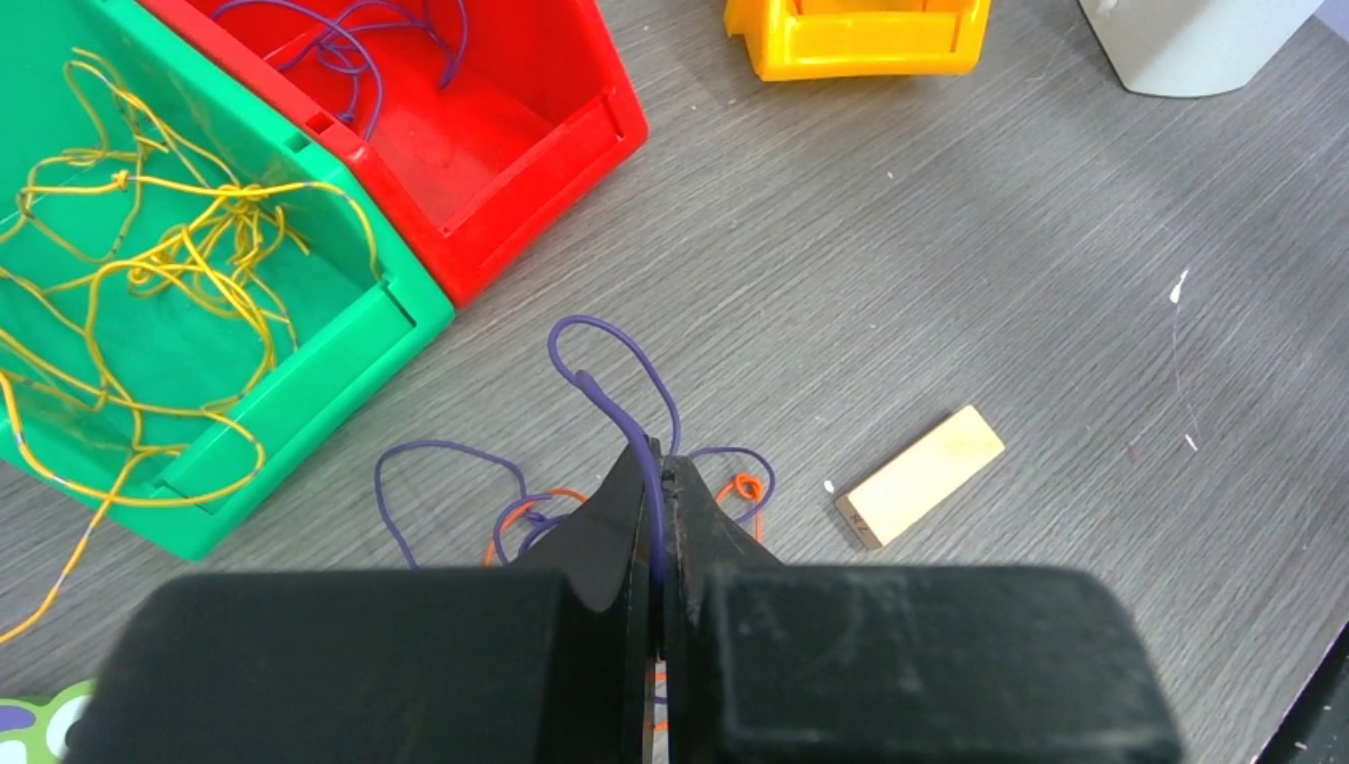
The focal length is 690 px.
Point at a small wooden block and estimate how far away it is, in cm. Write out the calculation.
Position in the image: (939, 462)
Edge pixels: (903, 453), (939, 502)
Size in pixels = sqrt((939 - 903)^2 + (502 - 453)^2) = 61 px
Real size: about 2.4 cm
Depth = focal length * real size / size in pixels = 690 * 2.4 / 61 = 27.1 cm
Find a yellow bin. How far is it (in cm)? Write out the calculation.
Position in the image: (812, 38)
Edge pixels: (746, 40), (982, 40)
Size in pixels = 982 - 746 = 236 px
Real size: about 12.2 cm
Depth = focal length * real size / size in pixels = 690 * 12.2 / 236 = 35.7 cm
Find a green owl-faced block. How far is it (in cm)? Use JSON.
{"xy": [35, 723], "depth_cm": 20.3}
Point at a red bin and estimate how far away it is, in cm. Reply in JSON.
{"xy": [489, 147], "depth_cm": 32.3}
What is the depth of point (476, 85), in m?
0.334
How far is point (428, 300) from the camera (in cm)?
25.1
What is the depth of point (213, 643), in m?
0.032
